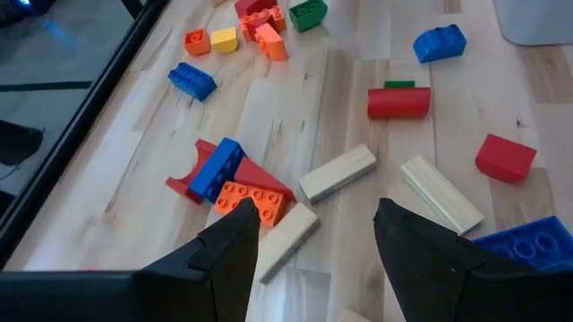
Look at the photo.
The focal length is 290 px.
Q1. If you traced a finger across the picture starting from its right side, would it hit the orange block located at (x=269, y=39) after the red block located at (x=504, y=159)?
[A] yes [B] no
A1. [A] yes

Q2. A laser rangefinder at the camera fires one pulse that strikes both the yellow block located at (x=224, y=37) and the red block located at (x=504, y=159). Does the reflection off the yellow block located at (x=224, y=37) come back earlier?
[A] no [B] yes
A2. [A] no

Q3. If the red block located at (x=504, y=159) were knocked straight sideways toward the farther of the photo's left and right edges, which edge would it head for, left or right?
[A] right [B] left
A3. [B] left

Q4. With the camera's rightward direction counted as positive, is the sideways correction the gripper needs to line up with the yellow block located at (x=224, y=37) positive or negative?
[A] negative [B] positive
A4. [A] negative

